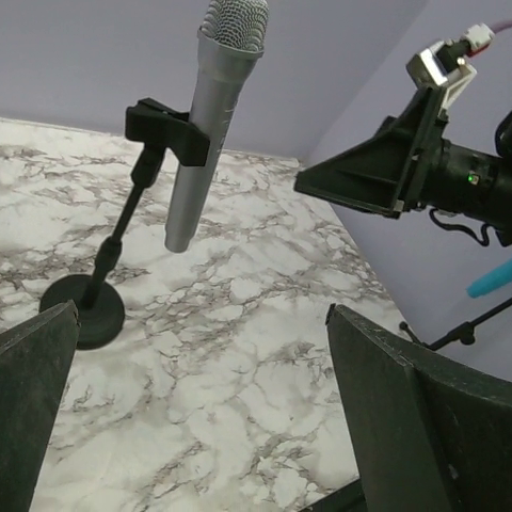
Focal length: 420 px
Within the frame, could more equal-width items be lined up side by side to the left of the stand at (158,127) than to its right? no
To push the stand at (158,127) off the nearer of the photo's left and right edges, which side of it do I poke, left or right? right
